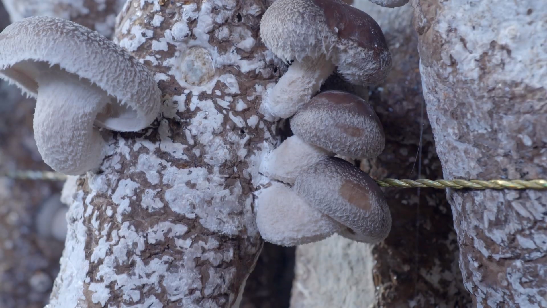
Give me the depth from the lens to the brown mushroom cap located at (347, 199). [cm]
33 centimeters
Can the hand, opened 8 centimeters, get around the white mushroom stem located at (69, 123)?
yes
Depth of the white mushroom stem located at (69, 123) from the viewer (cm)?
32 centimeters
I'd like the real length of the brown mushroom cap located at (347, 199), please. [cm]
6 centimeters
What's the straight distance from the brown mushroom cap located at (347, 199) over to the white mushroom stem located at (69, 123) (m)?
0.16 meters
